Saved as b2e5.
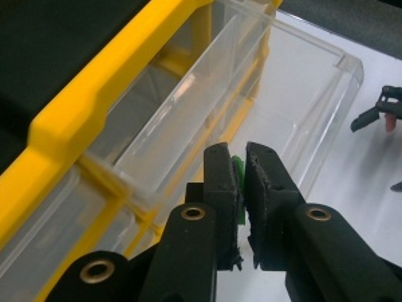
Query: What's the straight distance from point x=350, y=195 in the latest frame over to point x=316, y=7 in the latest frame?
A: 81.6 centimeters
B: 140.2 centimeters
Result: B
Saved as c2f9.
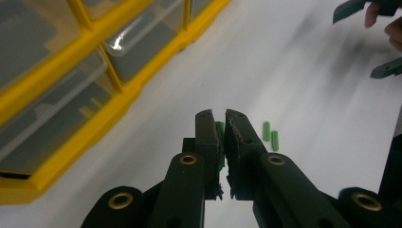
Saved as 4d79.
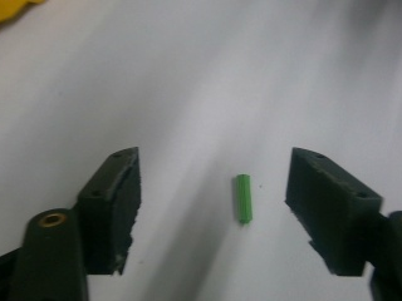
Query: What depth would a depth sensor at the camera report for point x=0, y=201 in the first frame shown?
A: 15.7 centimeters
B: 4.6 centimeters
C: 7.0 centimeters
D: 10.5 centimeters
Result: D
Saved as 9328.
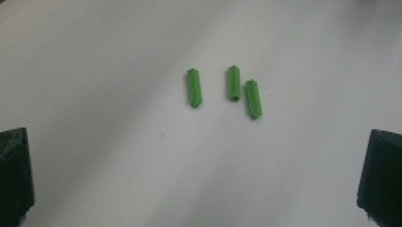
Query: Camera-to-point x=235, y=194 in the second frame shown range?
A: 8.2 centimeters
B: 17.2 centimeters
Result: A
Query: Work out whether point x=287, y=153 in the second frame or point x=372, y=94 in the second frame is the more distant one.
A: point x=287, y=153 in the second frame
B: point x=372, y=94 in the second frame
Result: B
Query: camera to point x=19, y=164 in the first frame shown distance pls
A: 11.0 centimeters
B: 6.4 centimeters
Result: A
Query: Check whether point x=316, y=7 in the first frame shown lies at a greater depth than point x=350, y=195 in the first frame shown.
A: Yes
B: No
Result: A
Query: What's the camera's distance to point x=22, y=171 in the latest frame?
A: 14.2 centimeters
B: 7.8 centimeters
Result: B
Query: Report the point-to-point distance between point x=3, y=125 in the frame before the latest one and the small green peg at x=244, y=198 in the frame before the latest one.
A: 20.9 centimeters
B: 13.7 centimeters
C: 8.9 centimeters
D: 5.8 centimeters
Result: B
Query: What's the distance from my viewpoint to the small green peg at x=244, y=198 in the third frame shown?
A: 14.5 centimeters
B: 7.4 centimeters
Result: A
